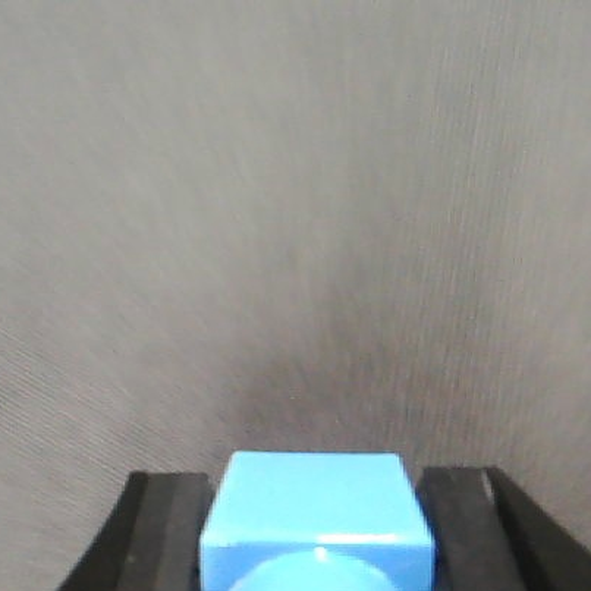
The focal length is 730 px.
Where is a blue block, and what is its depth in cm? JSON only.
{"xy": [317, 541], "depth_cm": 8.7}
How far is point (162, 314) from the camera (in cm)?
22.3
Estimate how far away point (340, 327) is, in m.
0.220
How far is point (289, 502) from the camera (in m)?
0.094
